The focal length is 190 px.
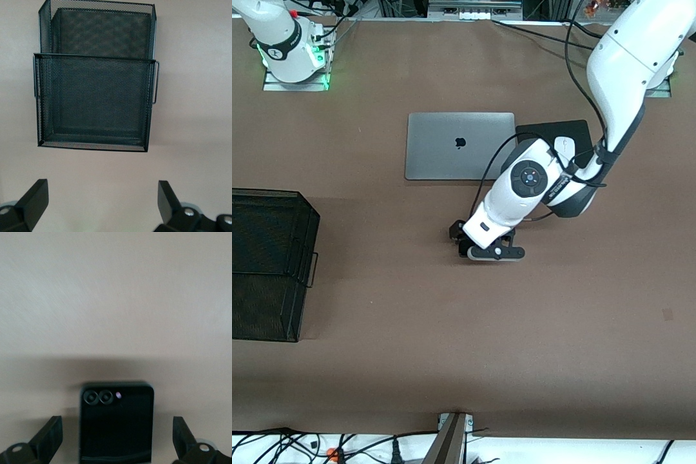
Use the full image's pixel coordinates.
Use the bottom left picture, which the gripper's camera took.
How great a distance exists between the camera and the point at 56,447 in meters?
0.143

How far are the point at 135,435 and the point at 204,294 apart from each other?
165mm

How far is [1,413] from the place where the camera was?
0.173 metres

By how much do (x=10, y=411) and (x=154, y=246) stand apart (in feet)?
0.688

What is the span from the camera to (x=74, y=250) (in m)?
0.173

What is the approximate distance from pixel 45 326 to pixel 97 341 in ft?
0.161

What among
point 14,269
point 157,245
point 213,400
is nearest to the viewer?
point 14,269

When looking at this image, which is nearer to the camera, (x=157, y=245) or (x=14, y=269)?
(x=14, y=269)

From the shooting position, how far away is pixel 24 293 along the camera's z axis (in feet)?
0.553

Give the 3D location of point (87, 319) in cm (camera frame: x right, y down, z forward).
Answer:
(-2.7, -2.7, 18.0)

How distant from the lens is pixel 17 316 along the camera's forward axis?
16.9 centimetres

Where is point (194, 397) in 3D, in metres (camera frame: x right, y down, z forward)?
(0.092, 0.058, 0.210)

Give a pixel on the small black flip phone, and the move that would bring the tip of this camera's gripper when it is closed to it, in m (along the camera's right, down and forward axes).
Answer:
(116, 425), offset (-0.001, 0.008, 0.010)

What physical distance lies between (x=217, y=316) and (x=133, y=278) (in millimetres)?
107

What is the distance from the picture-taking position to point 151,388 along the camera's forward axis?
7.14 inches

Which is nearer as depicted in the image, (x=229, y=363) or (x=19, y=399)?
(x=19, y=399)

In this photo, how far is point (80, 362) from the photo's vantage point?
182 millimetres

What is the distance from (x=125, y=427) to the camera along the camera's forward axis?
17.5 cm
